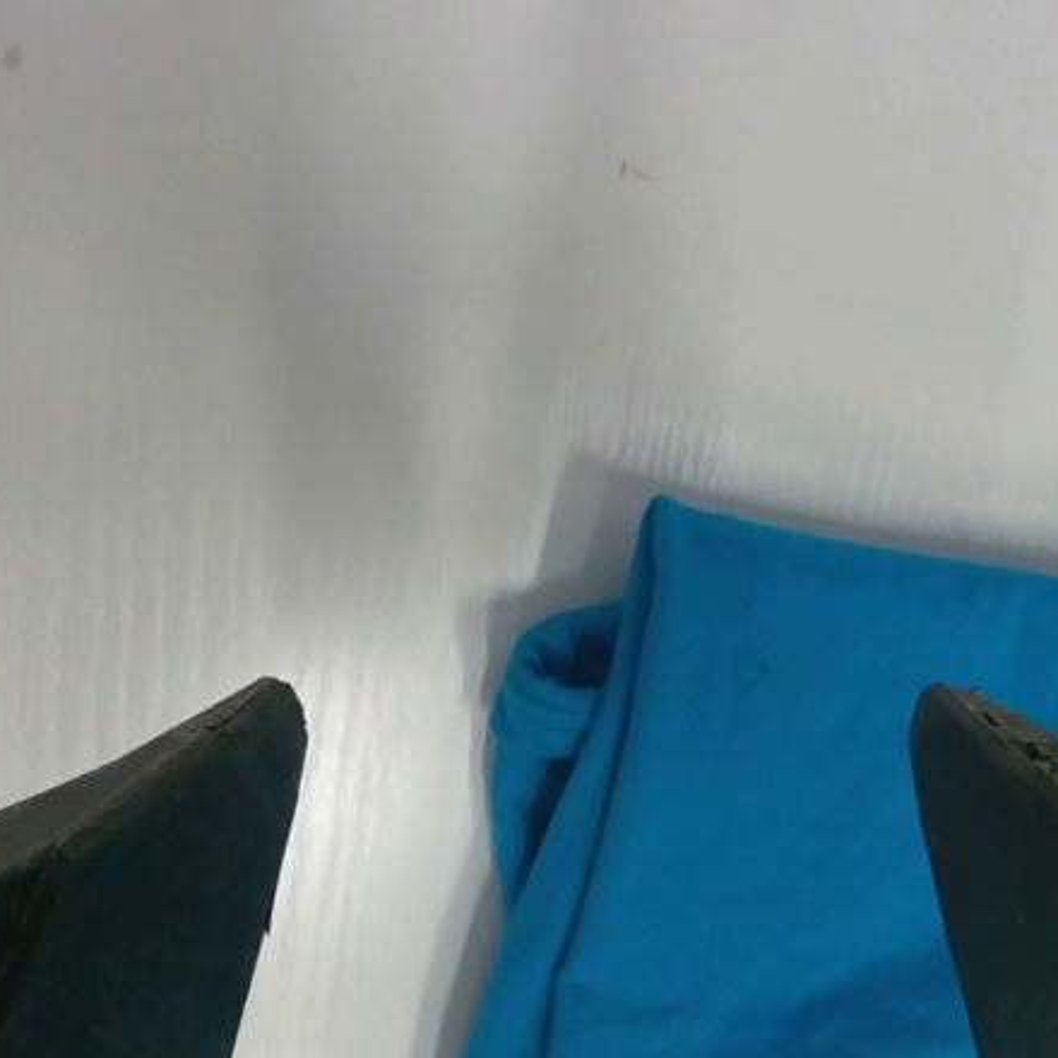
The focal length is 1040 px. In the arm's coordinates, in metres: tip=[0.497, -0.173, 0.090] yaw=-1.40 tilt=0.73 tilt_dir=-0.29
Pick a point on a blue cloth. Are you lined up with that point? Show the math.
Blue cloth: at (722, 1011)
Going straight down, the gripper lands at: (498, 597)
Offset right in the image ≈ 0.044 m
Offset up in the image ≈ -0.095 m
Image right, in the arm's axes = (cos(yaw), sin(yaw)) = (cos(-1.40), sin(-1.40)) = (0.170, -0.985)
Image up, in the arm's axes = (-sin(yaw), cos(yaw)) = (0.985, 0.170)
Move = offset right × image right + offset up × image up = 0.044 × (0.170, -0.985) + (-0.095) × (0.985, 0.170) = (-0.086, -0.059) m
Goal = tip + move = (0.497, -0.173) + (-0.086, -0.059) = (0.411, -0.232) m
Distance to move = √((-0.086)² + (-0.059)²) = 0.104 m
Lined up (within 0.02 m)? 0.104 ≥ 0.02, so no
